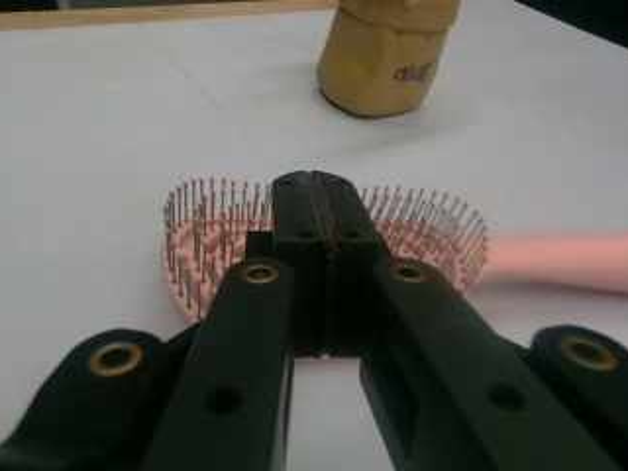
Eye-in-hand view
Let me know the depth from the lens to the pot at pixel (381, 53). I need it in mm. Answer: approx. 265 mm
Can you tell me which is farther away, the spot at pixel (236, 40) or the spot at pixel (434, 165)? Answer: the spot at pixel (236, 40)
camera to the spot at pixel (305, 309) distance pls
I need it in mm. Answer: approx. 87 mm
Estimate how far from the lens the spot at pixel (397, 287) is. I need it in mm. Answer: approx. 76 mm
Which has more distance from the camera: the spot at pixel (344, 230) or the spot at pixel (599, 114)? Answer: the spot at pixel (599, 114)
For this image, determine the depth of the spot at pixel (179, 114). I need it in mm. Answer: approx. 257 mm
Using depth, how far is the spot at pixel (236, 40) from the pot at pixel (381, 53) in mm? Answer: approx. 156 mm
